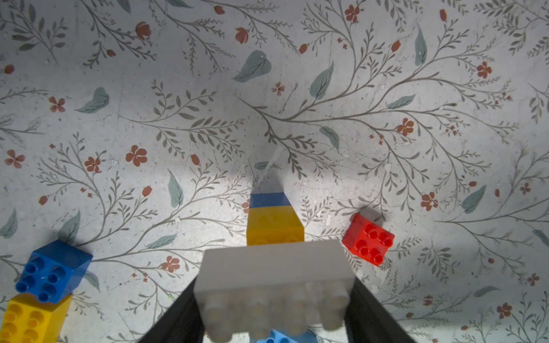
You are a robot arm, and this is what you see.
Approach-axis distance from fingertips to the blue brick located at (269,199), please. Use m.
0.072 m
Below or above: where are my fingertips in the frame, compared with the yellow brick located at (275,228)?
below
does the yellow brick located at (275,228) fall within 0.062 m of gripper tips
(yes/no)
yes
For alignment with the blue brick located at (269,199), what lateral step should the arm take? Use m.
left 0.004 m
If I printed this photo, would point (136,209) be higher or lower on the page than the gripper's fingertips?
higher
